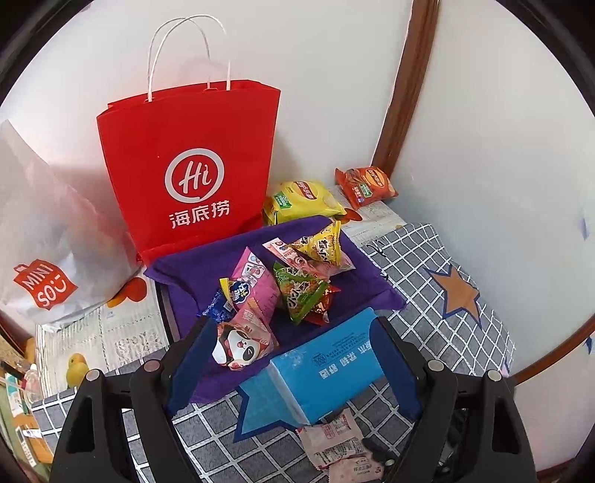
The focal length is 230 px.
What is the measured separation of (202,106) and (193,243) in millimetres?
218

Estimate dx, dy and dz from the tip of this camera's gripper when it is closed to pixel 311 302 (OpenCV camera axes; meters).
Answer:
(0.024, 0.025, 0.173)

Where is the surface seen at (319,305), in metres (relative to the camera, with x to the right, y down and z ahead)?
(0.037, 0.068, 0.320)

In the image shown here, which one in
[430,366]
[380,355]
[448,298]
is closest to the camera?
[430,366]

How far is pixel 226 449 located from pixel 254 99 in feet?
1.397

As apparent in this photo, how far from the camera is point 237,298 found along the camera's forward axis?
27.8cm

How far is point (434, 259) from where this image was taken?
18.92 inches

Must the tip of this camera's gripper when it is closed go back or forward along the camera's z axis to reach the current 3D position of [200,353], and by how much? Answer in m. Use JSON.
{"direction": "back", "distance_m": 0.043}

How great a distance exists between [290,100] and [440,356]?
0.571m

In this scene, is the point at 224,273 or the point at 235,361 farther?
the point at 224,273

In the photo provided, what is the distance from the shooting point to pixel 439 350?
32.1 cm

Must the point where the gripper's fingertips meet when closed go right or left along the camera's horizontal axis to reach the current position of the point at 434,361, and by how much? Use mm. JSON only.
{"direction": "right", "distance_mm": 55}

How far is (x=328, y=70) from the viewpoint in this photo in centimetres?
37.5

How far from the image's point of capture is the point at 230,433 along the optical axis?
0.208 metres

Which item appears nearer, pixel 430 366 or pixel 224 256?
pixel 430 366

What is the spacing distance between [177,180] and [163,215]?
0.191ft

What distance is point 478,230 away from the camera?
0.482 meters

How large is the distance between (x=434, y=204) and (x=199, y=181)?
2.092ft

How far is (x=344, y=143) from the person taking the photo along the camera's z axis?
0.564 metres

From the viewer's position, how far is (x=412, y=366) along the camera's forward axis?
7.0 centimetres

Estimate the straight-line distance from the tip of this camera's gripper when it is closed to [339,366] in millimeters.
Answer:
146

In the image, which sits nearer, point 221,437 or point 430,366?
point 430,366

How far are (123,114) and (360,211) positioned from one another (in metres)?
0.537

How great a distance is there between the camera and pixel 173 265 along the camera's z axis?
1.077 feet

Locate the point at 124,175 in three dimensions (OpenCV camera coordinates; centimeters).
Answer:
(-20.5, -10.1, 21.0)

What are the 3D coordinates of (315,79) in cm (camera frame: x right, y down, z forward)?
(4.8, -38.4, 38.1)

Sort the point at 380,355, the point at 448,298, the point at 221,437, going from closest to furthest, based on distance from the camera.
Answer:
the point at 380,355 < the point at 221,437 < the point at 448,298
